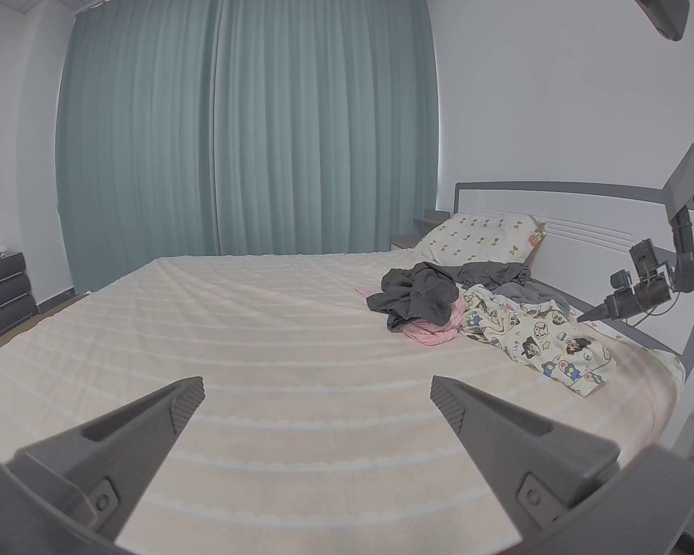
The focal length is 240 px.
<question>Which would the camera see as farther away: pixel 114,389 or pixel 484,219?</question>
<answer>pixel 484,219</answer>
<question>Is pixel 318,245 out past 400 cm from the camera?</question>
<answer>no</answer>
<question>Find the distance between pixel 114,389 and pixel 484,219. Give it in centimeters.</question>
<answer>153 cm</answer>
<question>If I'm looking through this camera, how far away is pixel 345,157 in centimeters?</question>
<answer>156 cm</answer>
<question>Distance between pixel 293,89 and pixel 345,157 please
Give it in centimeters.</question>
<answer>62 cm</answer>
